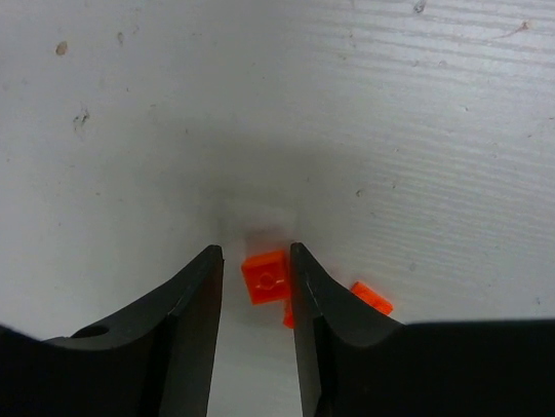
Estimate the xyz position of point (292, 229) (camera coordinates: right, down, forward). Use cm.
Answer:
(0.6, 0.8, 15.2)

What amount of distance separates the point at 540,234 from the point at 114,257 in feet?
0.524

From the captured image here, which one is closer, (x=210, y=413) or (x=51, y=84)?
(x=51, y=84)

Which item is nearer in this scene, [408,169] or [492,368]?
[492,368]

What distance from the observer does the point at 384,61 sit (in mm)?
135

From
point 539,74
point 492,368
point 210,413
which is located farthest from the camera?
point 210,413

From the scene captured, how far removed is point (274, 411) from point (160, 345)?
0.120 metres

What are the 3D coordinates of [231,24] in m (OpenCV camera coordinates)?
(-0.016, -0.064, 0.139)

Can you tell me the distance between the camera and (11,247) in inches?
6.76

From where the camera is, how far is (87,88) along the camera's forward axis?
0.151 m

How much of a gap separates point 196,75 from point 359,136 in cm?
6.2

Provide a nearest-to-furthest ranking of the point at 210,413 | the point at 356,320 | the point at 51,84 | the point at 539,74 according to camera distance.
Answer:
the point at 356,320 < the point at 539,74 < the point at 51,84 < the point at 210,413

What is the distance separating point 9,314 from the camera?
0.180 meters

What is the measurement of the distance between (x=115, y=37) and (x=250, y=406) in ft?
0.512

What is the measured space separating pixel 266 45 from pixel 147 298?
9.3cm

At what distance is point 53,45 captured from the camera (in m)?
0.150

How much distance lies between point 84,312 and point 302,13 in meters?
0.149

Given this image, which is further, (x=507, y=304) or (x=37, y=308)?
(x=37, y=308)

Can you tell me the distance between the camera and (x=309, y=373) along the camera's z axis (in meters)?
0.081

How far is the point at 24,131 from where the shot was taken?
0.522 ft

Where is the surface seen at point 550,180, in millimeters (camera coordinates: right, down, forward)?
(91, -9, 136)

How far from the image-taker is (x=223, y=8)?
138 mm

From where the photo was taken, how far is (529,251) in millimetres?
142
